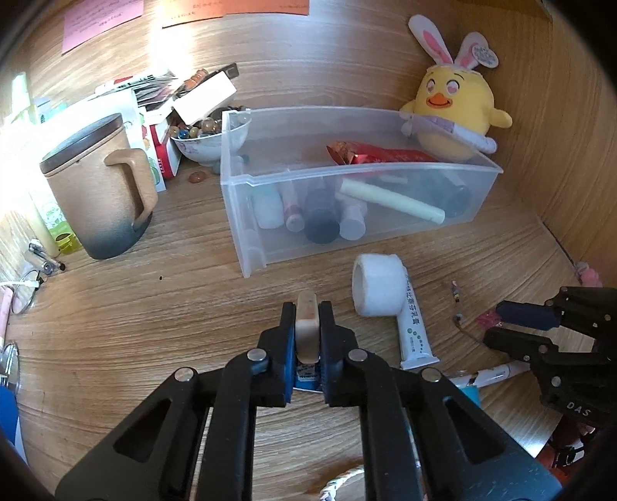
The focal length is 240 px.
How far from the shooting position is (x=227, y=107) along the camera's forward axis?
258 mm

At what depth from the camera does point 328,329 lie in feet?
0.315

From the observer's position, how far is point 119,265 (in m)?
0.163

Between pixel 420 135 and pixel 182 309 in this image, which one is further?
pixel 420 135

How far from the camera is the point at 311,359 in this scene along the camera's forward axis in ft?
0.343

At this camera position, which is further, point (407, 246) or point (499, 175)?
point (499, 175)

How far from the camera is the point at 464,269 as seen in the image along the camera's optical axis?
17.8 centimetres

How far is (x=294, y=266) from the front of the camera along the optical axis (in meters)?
0.174

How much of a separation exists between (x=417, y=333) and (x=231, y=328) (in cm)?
11.4

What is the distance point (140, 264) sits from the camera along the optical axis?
0.166 metres

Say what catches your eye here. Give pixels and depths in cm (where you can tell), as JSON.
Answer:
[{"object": "brown lidded mug", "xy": [103, 192]}, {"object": "red packet", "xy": [381, 155], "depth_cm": 24.0}, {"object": "pale green tube", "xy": [393, 201], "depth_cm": 16.0}, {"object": "white tape roll", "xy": [380, 285], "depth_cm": 12.2}, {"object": "yellow chick plush", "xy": [455, 112], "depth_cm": 26.0}, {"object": "clear plastic bin", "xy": [246, 215]}]

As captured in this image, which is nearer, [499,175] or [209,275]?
[209,275]

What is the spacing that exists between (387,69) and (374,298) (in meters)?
0.405

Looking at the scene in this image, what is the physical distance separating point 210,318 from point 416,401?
12.8 cm

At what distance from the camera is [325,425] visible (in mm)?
100

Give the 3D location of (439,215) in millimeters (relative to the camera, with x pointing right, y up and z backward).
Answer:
(122, 33, -196)

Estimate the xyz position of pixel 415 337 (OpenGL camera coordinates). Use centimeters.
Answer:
(6.4, -5.2, -12.4)

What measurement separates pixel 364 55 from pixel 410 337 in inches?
15.96
